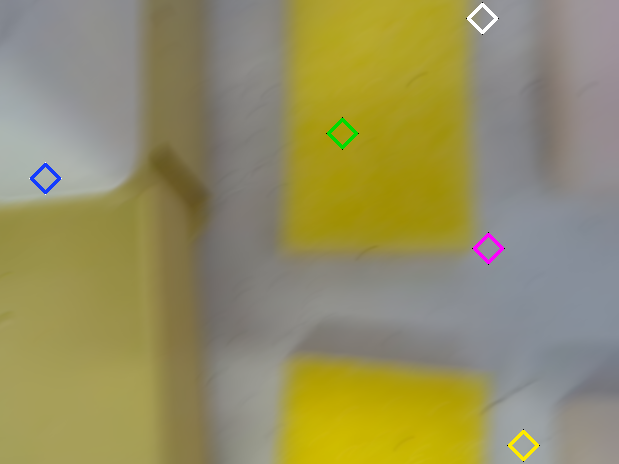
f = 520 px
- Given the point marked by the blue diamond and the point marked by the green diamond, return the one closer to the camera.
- the point marked by the blue diamond
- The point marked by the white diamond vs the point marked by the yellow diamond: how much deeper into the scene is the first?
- 1.7 inches
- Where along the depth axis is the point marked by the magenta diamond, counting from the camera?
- 8.5 inches
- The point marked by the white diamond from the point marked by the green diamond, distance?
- 3.1 inches
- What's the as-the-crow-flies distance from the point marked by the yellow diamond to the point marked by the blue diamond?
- 7.2 inches
